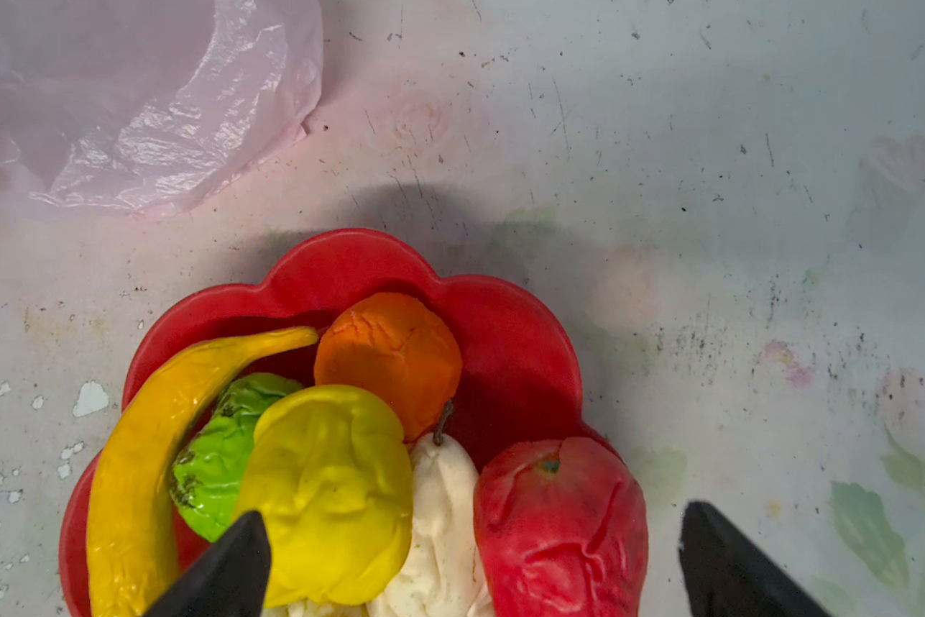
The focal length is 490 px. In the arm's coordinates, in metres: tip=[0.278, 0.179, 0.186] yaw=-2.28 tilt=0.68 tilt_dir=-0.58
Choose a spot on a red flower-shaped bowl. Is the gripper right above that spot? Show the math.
Red flower-shaped bowl: at (518, 400)
Spot straight below the gripper: (495, 430)
Offset right in the image ≈ 0.011 m
Offset up in the image ≈ 0.013 m
Image right, in the arm's axes = (cos(yaw), sin(yaw)) = (cos(-2.28), sin(-2.28)) = (-0.651, -0.759)
Image up, in the arm's axes = (-sin(yaw), cos(yaw)) = (0.759, -0.651)
Move = offset right · image right + offset up · image up = 0.011 · (-0.651, -0.759) + 0.013 · (0.759, -0.651) = (0.003, -0.017) m
Target = tip + move = (0.278, 0.179) + (0.003, -0.017) = (0.281, 0.162) m
Length of the move = √(0.003² + (-0.017)²) = 0.017 m
Lined up (within 0.02 m)? 0.017 < 0.02, so yes
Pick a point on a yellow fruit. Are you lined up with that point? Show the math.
Yellow fruit: at (326, 478)
Spot straight below the gripper: (495, 430)
Offset right in the image ≈ -0.052 m
Offset up in the image ≈ -0.004 m
Image right, in the arm's axes = (cos(yaw), sin(yaw)) = (cos(-2.28), sin(-2.28)) = (-0.651, -0.759)
Image up, in the arm's axes = (-sin(yaw), cos(yaw)) = (0.759, -0.651)
Move = offset right · image right + offset up · image up = -0.052 · (-0.651, -0.759) + (-0.004) · (0.759, -0.651) = (0.031, 0.042) m
Target = tip + move = (0.278, 0.179) + (0.031, 0.042) = (0.309, 0.221) m
Length of the move = √(0.031² + 0.042²) = 0.052 m
Lined up (within 0.02 m)? 0.052 ≥ 0.02, so no
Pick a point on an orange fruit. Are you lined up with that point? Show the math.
Orange fruit: at (389, 349)
Spot straight below the gripper: (495, 430)
Offset right in the image ≈ -0.044 m
Offset up in the image ≈ 0.036 m
Image right, in the arm's axes = (cos(yaw), sin(yaw)) = (cos(-2.28), sin(-2.28)) = (-0.651, -0.759)
Image up, in the arm's axes = (-sin(yaw), cos(yaw)) = (0.759, -0.651)
Move = offset right · image right + offset up · image up = -0.044 · (-0.651, -0.759) + 0.036 · (0.759, -0.651) = (0.056, 0.010) m
Target = tip + move = (0.278, 0.179) + (0.056, 0.010) = (0.334, 0.189) m
Length of the move = √(0.056² + 0.010²) = 0.057 m
Lined up (within 0.02 m)? 0.057 ≥ 0.02, so no
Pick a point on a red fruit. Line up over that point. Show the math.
Red fruit: at (561, 532)
Spot straight below the gripper: (495, 430)
Offset right in the image ≈ 0.025 m
Offset up in the image ≈ -0.022 m
Image right, in the arm's axes = (cos(yaw), sin(yaw)) = (cos(-2.28), sin(-2.28)) = (-0.651, -0.759)
Image up, in the arm's axes = (-sin(yaw), cos(yaw)) = (0.759, -0.651)
Move = offset right · image right + offset up · image up = 0.025 · (-0.651, -0.759) + (-0.022) · (0.759, -0.651) = (-0.033, -0.005) m
Target = tip + move = (0.278, 0.179) + (-0.033, -0.005) = (0.245, 0.174) m
Length of the move = √((-0.033)² + (-0.005)²) = 0.033 m
Lined up to begin with (within 0.02 m)? 0.033 ≥ 0.02, so no
